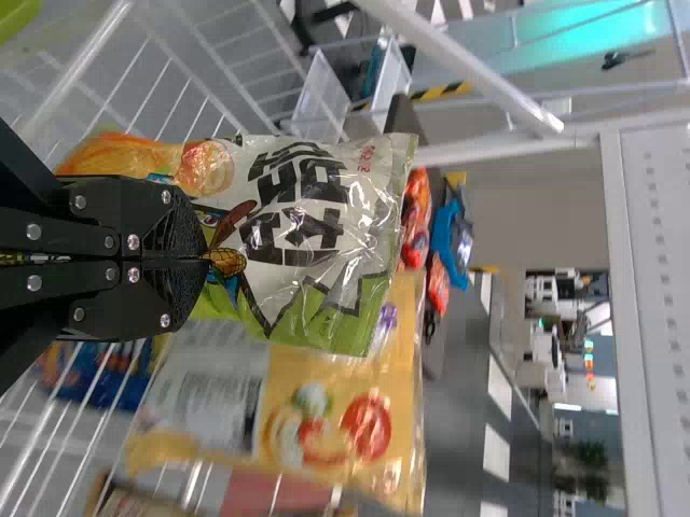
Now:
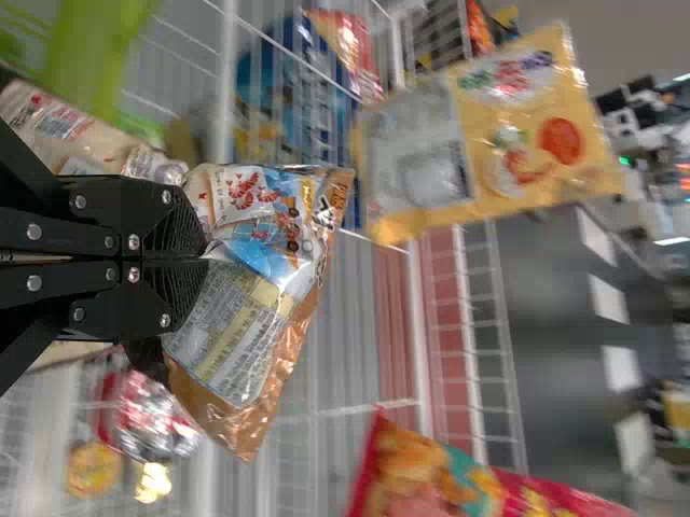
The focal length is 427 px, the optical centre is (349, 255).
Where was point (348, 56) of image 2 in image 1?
hidden
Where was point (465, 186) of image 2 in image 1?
[247, 441]
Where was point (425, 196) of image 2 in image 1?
[201, 433]
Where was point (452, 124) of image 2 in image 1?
[261, 357]
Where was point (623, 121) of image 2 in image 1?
[548, 287]
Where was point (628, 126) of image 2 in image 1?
[550, 293]
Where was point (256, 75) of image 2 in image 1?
hidden
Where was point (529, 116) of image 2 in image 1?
[345, 383]
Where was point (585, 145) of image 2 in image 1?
[392, 443]
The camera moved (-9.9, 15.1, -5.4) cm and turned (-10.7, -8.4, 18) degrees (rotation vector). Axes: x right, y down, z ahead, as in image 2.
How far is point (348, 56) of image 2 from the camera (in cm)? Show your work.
Match in image 1: hidden, so can't triangulate
Depth by eye ≈ 51.7 cm
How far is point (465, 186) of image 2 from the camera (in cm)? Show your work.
Match in image 1: (247, 441)
Lens distortion: small
Corrected for the turn = (247, 441) rotated by (10.7, 8.4, -18) degrees = (360, 362)
Disparity in y = 362 - 186 = 176 px
Pixels from centre = 362 - 255 = 107 px
Depth = (focal length × move down - pixels from centre × move ahead) / disparity = (427 × 15.1 - 107 × (-5.4)) / 176 = (6447.7 - (-577.8)) / 176 = 7025.5 / 176 = 39.9 cm
